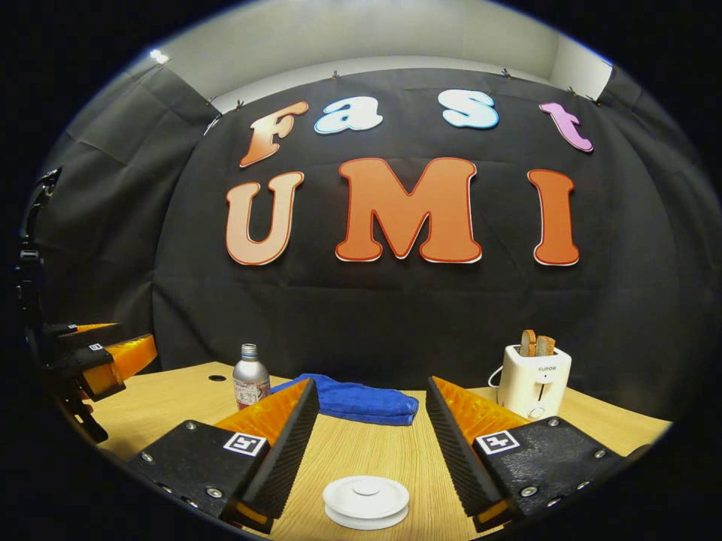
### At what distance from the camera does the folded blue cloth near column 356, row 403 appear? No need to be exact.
Depth: 45 centimetres.

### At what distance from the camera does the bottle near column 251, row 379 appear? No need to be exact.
Depth: 31 centimetres.

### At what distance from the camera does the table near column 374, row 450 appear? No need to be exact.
Depth: 29 centimetres.

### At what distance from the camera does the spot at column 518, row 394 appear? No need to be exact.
Depth: 30 centimetres.

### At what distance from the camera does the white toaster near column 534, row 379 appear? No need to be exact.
Depth: 28 centimetres.

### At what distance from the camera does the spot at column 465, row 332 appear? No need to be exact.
Depth: 51 centimetres.

